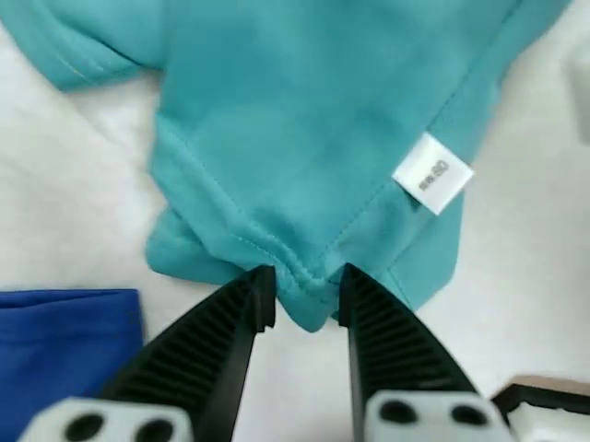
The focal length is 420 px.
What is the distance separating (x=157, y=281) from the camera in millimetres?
178

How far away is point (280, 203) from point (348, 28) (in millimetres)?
60

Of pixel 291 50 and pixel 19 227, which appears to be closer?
pixel 291 50

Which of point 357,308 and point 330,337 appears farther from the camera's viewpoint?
point 330,337

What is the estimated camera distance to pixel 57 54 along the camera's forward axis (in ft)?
0.447

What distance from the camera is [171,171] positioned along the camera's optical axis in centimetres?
15.1

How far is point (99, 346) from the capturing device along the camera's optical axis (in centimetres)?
18.1

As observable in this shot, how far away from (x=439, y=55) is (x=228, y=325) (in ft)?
0.345

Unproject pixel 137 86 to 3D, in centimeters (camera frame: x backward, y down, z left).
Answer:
(-15.3, -4.9, 5.7)

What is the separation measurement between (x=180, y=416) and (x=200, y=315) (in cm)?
3.6

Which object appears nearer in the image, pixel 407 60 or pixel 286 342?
pixel 407 60

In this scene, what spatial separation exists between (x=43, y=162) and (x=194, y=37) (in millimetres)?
82

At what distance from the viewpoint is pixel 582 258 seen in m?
0.160

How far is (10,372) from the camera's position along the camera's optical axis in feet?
0.618

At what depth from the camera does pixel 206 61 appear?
0.451ft

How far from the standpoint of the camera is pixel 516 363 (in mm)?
177

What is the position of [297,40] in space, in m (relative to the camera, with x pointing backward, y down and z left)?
(-0.135, -0.058, -0.001)

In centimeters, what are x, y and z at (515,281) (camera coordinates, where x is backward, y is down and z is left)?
(-16.5, 2.4, -8.7)

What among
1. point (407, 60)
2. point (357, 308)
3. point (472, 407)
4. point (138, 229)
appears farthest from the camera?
point (138, 229)

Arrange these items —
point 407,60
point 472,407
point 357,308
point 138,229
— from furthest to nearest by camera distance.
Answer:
point 138,229
point 407,60
point 357,308
point 472,407

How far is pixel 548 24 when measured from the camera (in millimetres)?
133

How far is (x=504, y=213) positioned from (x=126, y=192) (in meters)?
0.146

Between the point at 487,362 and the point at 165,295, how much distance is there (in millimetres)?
140
